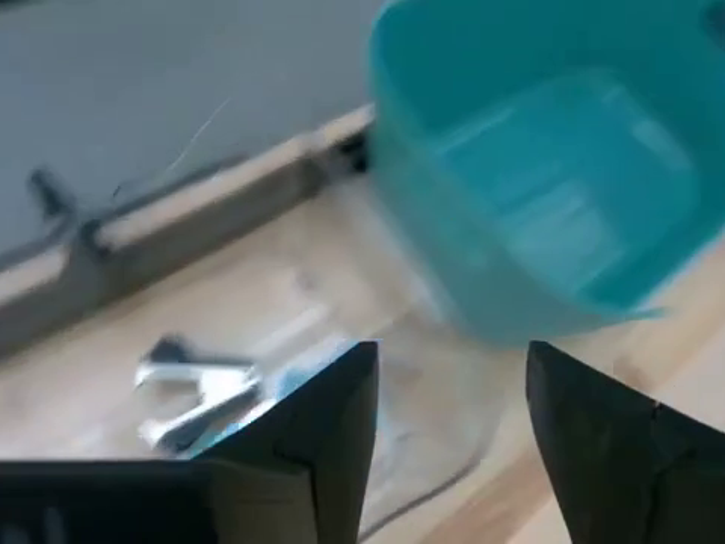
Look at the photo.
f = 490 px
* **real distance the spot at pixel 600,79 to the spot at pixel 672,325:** 0.208 meters
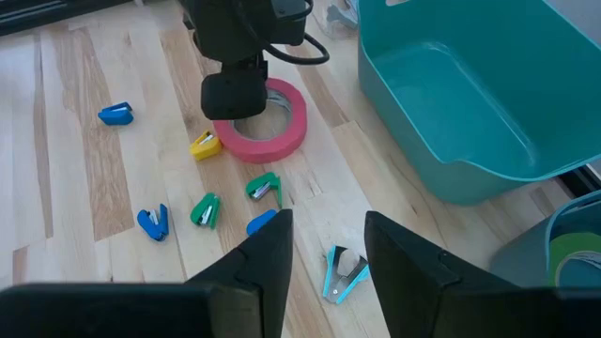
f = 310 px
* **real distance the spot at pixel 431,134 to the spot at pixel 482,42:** 0.142 meters
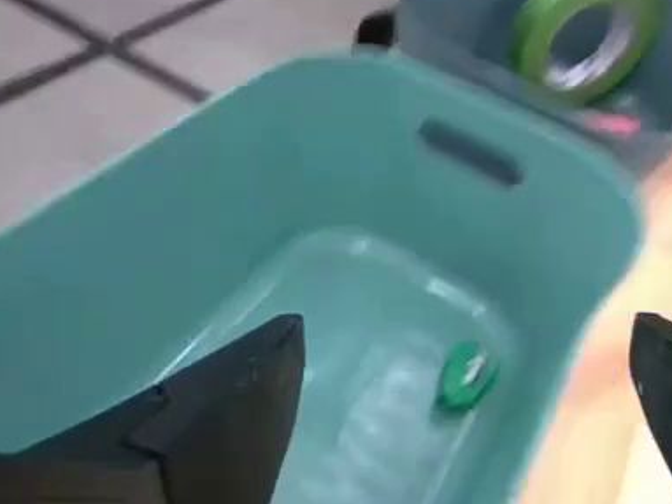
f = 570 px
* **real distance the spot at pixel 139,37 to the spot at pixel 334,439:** 1.983 meters
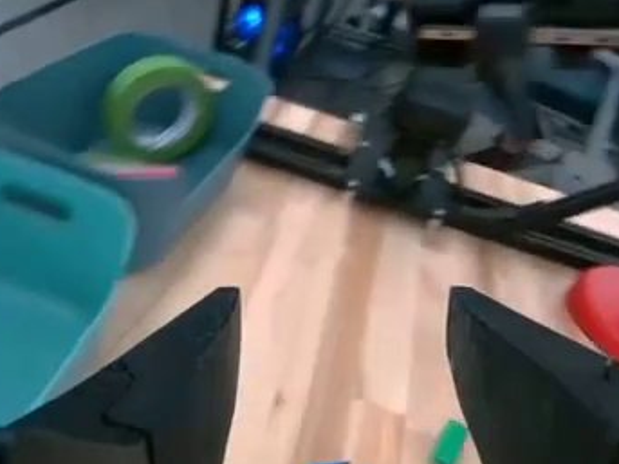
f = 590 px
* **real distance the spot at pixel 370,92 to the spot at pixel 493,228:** 2.105 meters
